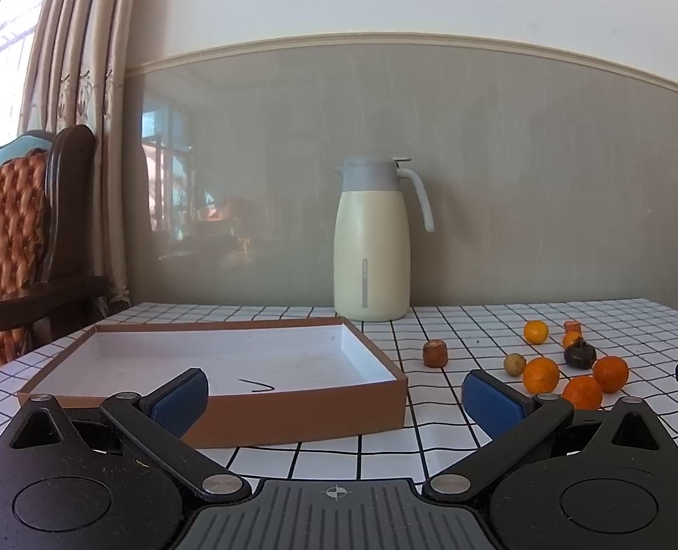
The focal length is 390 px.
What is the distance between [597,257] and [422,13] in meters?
0.67

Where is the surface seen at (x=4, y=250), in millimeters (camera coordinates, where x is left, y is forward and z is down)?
(701, 590, -54)

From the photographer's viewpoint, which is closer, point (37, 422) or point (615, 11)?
point (37, 422)

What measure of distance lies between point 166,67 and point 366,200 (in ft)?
1.92

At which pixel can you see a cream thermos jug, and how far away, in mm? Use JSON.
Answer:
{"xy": [371, 241], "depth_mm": 621}

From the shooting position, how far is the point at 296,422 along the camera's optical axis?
0.28 m

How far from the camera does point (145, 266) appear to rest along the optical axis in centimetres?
80.7

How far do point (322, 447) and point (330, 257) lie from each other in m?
0.52

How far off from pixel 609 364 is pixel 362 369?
27.0 centimetres

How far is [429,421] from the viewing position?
0.32m

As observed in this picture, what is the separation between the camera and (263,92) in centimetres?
73.9

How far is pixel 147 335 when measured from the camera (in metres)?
0.44

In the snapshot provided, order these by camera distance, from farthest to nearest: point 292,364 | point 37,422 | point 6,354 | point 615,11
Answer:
point 615,11, point 6,354, point 292,364, point 37,422

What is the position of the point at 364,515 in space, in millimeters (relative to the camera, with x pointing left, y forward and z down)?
(-4, 53, 38)

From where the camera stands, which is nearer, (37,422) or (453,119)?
(37,422)

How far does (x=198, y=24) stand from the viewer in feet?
2.43

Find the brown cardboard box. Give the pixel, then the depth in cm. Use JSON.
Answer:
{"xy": [254, 406], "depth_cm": 27.4}

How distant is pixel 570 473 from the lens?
0.185ft

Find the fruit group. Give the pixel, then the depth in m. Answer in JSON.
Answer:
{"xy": [540, 373], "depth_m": 0.333}

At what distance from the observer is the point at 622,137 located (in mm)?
685
